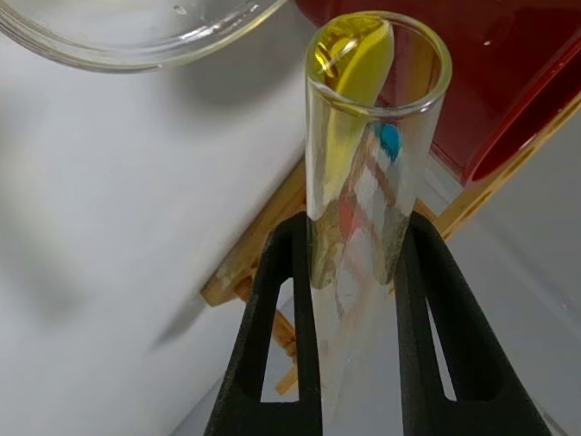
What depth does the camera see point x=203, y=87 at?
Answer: Depth: 20 cm.
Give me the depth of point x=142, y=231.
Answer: 25 cm.
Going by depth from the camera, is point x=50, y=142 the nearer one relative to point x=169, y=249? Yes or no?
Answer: Yes
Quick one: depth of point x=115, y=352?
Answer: 34 cm.
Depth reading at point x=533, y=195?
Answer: Close to 47 cm.
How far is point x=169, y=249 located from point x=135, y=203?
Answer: Close to 6 cm.
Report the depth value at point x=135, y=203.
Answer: It's 23 cm away.
